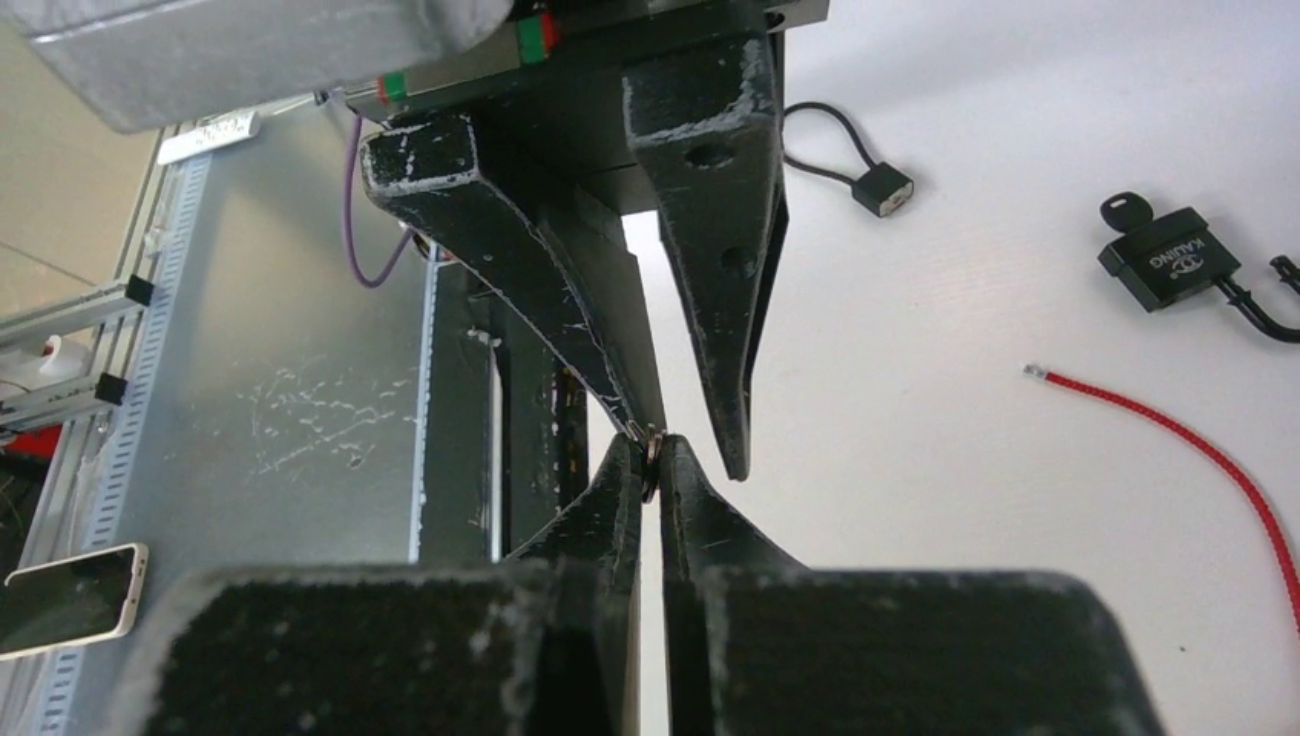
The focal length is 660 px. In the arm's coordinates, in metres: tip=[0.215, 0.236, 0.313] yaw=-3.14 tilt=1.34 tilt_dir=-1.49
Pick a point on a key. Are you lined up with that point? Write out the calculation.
Key: pixel (650, 446)
Spot straight below the gripper: (652, 448)
Gap right in the picture ≈ 0.004 m
Gap up in the picture ≈ -0.004 m
Picture right, in the arm's axes = (cos(yaw), sin(yaw)) = (cos(-3.14), sin(-3.14)) = (-1.000, -0.002)
Picture up, in the arm's axes = (-sin(yaw), cos(yaw)) = (0.002, -1.000)
Move = gap right × picture right + gap up × picture up = 0.004 × (-1.000, -0.002) + (-0.004) × (0.002, -1.000) = (-0.004, 0.004) m
Target = tip + move = (0.215, 0.236) + (-0.004, 0.004) = (0.211, 0.240) m
Distance to move = √((-0.004)² + 0.004²) = 0.006 m
Lined up (within 0.02 m)? 0.006 < 0.02, so yes
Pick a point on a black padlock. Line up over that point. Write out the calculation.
Black padlock: pixel (1173, 262)
Spot straight below the gripper: (652, 448)
Gap right in the picture ≈ 0.240 m
Gap up in the picture ≈ 0.179 m
Picture right, in the arm's axes = (cos(yaw), sin(yaw)) = (cos(-3.14), sin(-3.14)) = (-1.000, -0.002)
Picture up, in the arm's axes = (-sin(yaw), cos(yaw)) = (0.002, -1.000)
Move = gap right × picture right + gap up × picture up = 0.240 × (-1.000, -0.002) + 0.179 × (0.002, -1.000) = (-0.240, -0.179) m
Target = tip + move = (0.215, 0.236) + (-0.240, -0.179) = (-0.025, 0.057) m
Distance to move = √((-0.240)² + (-0.179)²) = 0.299 m
Lined up before the move (within 0.02 m)? 0.299 ≥ 0.02, so no
